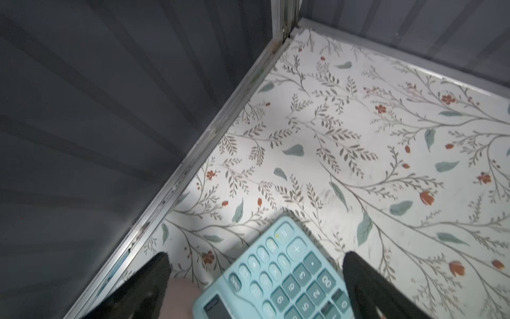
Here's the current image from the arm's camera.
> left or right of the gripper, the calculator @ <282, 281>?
right
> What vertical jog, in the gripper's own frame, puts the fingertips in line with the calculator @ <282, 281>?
0.119 meters down
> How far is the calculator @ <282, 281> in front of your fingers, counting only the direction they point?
0.060 meters
